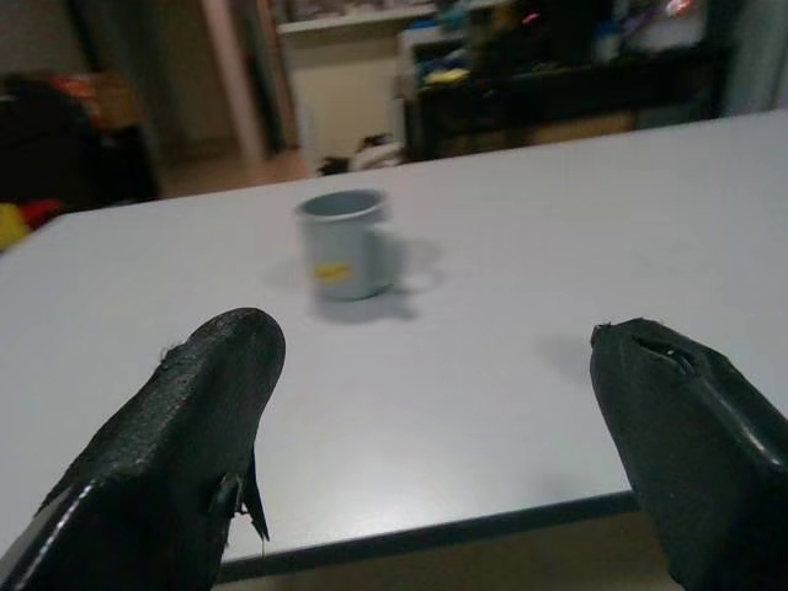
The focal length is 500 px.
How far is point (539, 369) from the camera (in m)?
0.328
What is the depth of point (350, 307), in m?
0.435
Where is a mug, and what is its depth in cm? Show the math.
Position in the image: (346, 255)
Edge pixels: (307, 246), (382, 243)
Size in pixels = √((382 − 307)² + (246 − 243)²) = 75 px
Physical size ≈ 6.2 cm
Depth = focal length × physical size / size in pixels = 500 × 6.2 / 75 = 41.3 cm
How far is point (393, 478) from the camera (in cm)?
26.6
